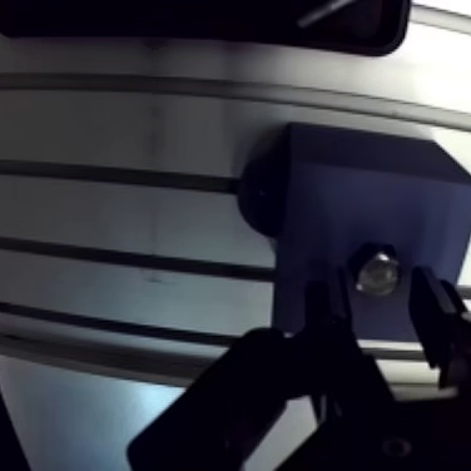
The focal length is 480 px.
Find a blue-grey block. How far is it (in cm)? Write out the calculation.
Location: (383, 191)
Opposite edges: (283, 226), (468, 245)
Size in the image = sqrt((468 - 283)^2 + (245 - 226)^2) = 186 px
Real size ≈ 7.2 cm
Distance from the camera = focal length * real size / size in the image = 480 * 7.2 / 186 = 18.6 cm
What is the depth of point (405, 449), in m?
0.080
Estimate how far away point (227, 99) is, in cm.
22.6
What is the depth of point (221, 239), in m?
0.260
